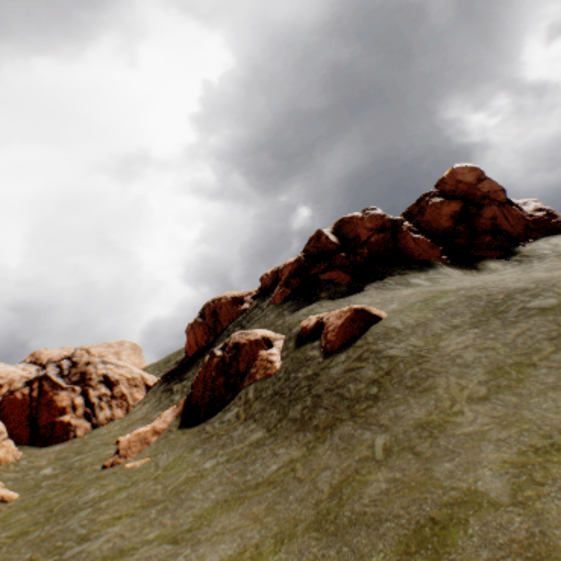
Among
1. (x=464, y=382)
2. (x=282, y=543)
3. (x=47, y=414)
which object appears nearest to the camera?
(x=282, y=543)

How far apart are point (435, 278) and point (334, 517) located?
761 inches

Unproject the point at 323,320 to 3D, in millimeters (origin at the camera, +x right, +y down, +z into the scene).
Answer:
(2089, 1800, 23972)

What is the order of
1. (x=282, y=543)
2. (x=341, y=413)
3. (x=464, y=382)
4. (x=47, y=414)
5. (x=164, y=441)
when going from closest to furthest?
(x=282, y=543)
(x=464, y=382)
(x=341, y=413)
(x=164, y=441)
(x=47, y=414)

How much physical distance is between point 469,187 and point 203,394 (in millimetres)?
25484

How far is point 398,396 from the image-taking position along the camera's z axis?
1631 cm

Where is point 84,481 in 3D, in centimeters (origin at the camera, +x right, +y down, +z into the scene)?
(-856, 855, 2278)

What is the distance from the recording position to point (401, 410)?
15343 mm

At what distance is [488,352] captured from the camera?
1661 cm

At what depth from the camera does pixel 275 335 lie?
26.6m

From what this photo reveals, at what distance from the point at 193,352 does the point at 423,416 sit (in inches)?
1134

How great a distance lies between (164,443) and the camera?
23.9m

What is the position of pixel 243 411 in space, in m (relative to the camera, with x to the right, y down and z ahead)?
(-1.60, 5.51, 22.15)

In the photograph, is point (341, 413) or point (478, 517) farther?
point (341, 413)

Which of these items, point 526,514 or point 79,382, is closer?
point 526,514

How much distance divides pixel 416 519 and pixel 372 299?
1606 centimetres

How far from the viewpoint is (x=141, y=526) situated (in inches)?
619

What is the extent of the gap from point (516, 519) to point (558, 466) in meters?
1.77

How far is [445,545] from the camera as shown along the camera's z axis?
9.79 metres

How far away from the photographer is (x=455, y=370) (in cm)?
1618

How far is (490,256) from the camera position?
33.1m

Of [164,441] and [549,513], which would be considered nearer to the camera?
[549,513]

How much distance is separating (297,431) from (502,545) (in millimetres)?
8942
